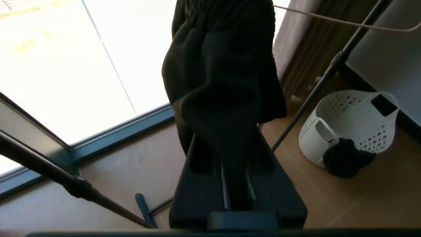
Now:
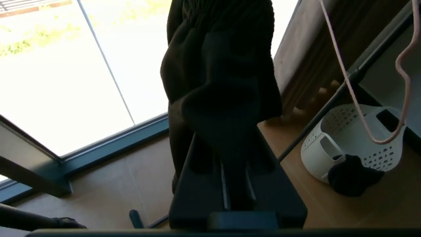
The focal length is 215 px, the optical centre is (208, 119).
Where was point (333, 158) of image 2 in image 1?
[328, 141]
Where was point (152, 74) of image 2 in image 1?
[154, 64]
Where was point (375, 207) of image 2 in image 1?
[370, 189]
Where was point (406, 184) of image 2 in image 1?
[401, 167]
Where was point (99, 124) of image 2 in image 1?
[104, 114]
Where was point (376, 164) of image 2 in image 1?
[370, 148]
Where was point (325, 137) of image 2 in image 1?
[319, 121]
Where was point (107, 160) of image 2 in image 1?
[113, 148]
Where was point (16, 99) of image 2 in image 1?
[28, 89]
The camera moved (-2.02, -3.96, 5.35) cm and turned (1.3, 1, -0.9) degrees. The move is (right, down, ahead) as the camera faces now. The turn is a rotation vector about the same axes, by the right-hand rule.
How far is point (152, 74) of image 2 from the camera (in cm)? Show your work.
Same point in image 1: (154, 64)
Lens distortion: small
Corrected for the turn = (154, 64) rotated by (-1.3, -1, 0.9) degrees = (151, 68)
Disparity in y = 68 - 74 = -6 px, too small to triangulate
Depth by eye ≈ 105.4 cm
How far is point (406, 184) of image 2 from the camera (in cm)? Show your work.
Same point in image 1: (401, 167)
Lens distortion: small
Corrected for the turn = (401, 167) rotated by (-1.3, -1, 0.9) degrees = (395, 174)
Disparity in x = 395 - 406 = -11 px
Pixels from centre = 395 - 208 = 187 px
Depth = (focal length * move right - pixels from centre * move ahead) / disparity = (215 * (-2.02) - 187 * 5.35) / (-11) = (-434.3 - 1000.45) / (-11) = -1434.75 / (-11) = 130.4 cm
